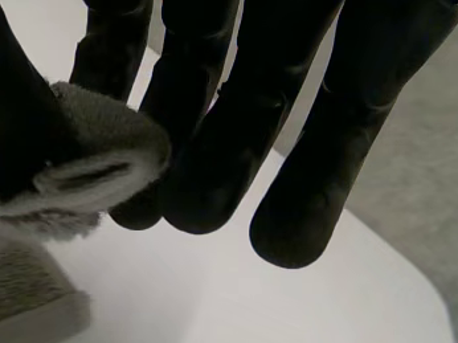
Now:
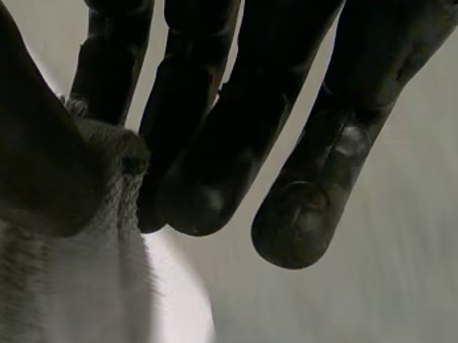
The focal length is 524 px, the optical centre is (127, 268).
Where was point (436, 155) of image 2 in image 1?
out of view
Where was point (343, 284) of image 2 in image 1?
out of view
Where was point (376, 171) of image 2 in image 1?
out of view
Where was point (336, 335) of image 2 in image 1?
out of view
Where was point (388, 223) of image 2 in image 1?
out of view
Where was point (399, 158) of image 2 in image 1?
out of view
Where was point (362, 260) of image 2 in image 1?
out of view
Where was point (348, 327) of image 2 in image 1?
out of view
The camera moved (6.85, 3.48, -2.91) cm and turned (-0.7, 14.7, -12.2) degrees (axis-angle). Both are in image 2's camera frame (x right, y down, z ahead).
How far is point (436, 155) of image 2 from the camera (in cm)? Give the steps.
Match in image 1: out of view, so can't triangulate
Depth ≈ 54.6 cm
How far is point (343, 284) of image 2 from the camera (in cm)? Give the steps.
Match in image 1: out of view, so can't triangulate
Depth ≈ 63.3 cm
